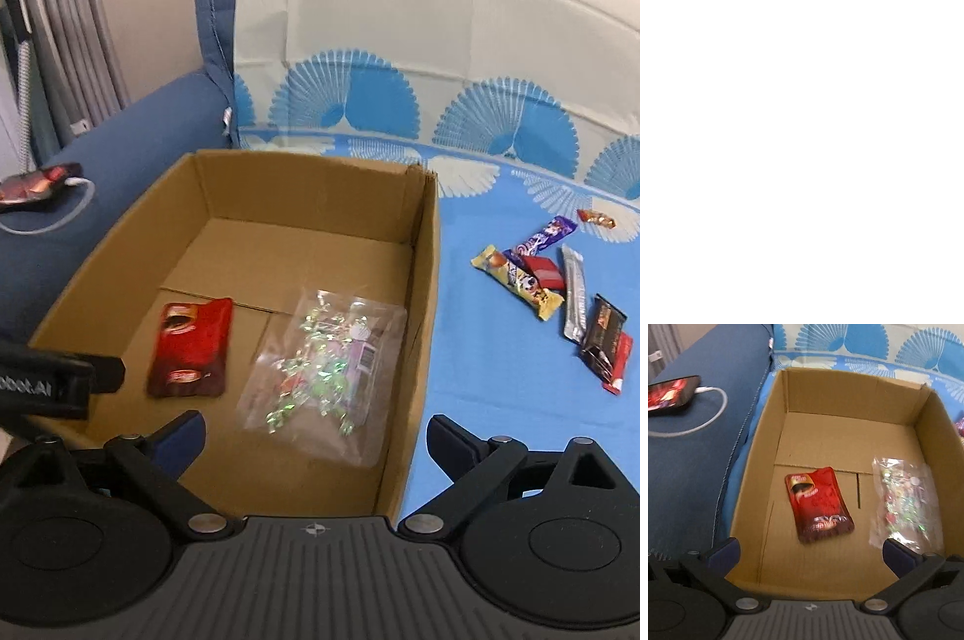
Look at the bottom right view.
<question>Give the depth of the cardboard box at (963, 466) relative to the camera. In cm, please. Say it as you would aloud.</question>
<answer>Twenty-five centimetres.</answer>
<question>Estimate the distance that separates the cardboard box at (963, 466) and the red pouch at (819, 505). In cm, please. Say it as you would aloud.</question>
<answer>Twenty-two centimetres.</answer>
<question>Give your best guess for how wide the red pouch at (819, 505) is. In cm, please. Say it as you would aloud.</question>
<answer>Eight centimetres.</answer>
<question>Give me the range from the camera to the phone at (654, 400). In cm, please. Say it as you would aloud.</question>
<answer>Twenty-three centimetres.</answer>
